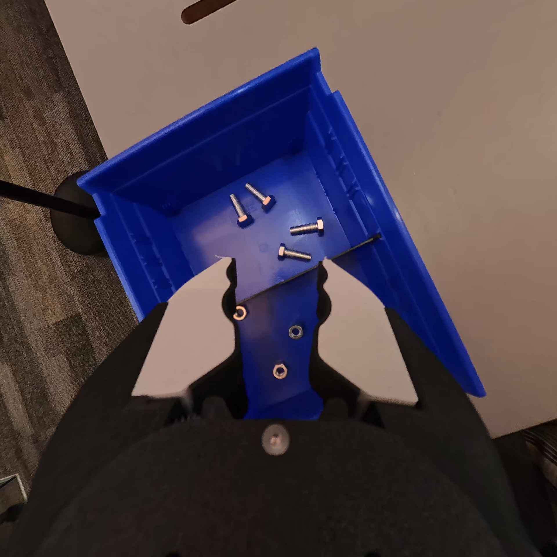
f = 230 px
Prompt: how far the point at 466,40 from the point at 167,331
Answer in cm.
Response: 41.0 centimetres.

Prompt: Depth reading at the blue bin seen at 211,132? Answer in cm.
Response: 19.8 centimetres.

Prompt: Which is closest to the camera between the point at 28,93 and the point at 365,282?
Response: The point at 365,282.

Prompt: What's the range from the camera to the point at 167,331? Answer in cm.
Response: 7.9 centimetres.

